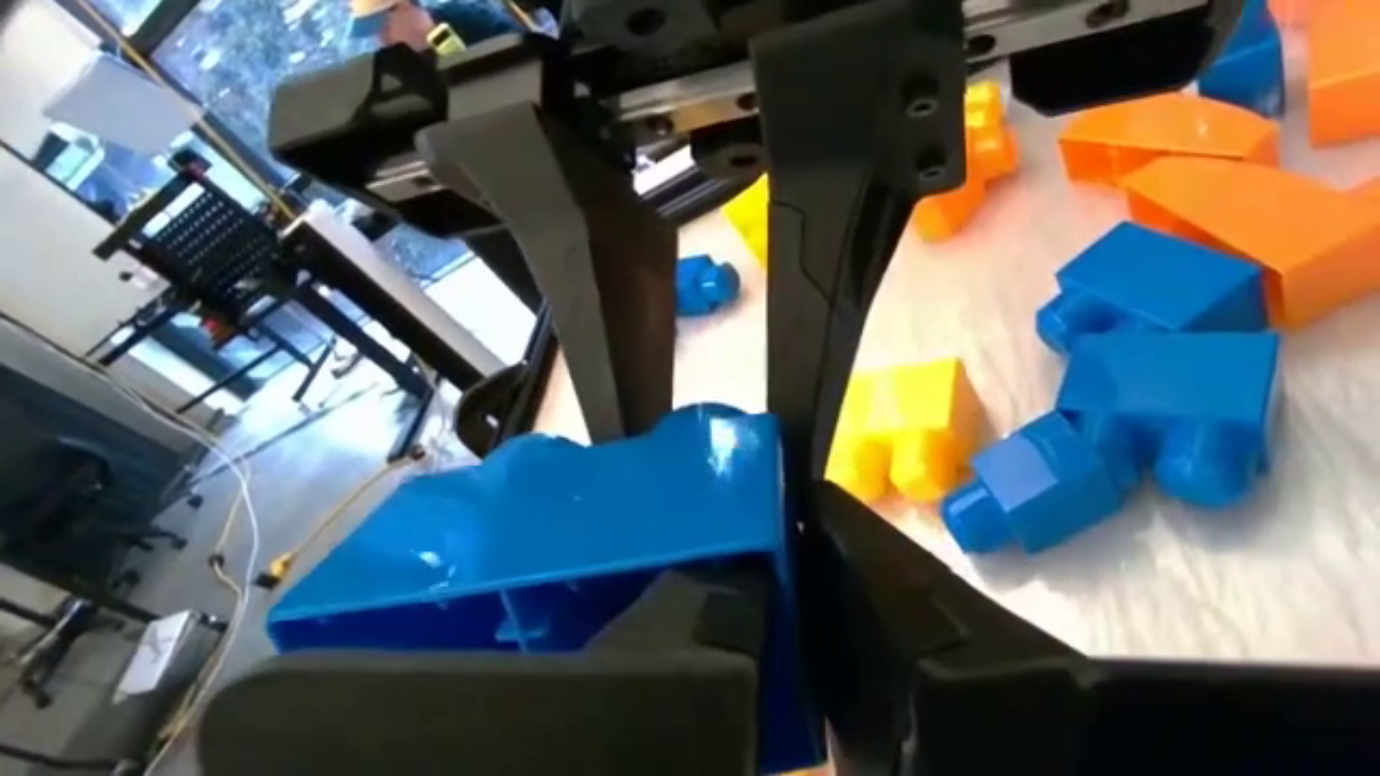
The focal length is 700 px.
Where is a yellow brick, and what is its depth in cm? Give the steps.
Position in the image: (895, 421)
Edge pixels: (902, 496), (907, 364)
Size in pixels = sqrt((907 - 902)^2 + (496 - 364)^2) = 132 px
Physical size ≈ 6.1 cm
Distance = focal length * physical size / size in pixels = 700 * 6.1 / 132 = 32.3 cm
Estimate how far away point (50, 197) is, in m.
3.351
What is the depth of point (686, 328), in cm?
51.2
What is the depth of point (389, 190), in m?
0.164
